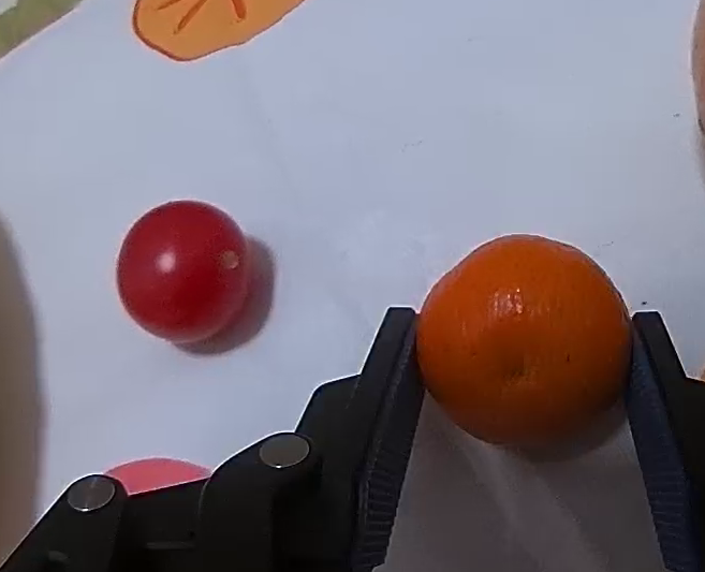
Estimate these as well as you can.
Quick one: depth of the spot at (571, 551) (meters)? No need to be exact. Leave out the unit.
0.11
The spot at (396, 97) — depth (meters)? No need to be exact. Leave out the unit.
0.17
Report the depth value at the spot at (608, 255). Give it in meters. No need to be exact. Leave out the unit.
0.13
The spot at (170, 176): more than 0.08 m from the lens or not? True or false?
True.
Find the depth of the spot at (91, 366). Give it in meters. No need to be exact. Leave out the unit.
0.16
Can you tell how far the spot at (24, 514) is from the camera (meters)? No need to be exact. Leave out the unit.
0.15
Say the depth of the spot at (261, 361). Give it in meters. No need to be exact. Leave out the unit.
0.15
